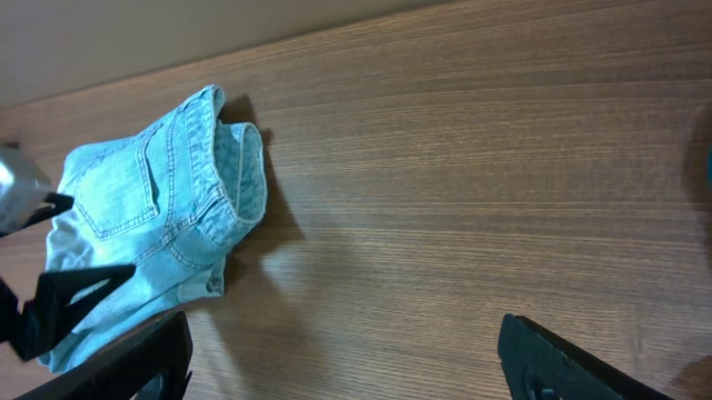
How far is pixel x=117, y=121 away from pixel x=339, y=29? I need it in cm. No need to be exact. Around 35 centimetres
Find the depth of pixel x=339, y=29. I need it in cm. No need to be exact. Around 40 centimetres
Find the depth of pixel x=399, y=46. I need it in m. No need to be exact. Around 0.37 metres
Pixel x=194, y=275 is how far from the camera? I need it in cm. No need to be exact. Around 34 centimetres
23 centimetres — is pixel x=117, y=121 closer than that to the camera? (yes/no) No
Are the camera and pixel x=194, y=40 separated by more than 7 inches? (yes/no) Yes
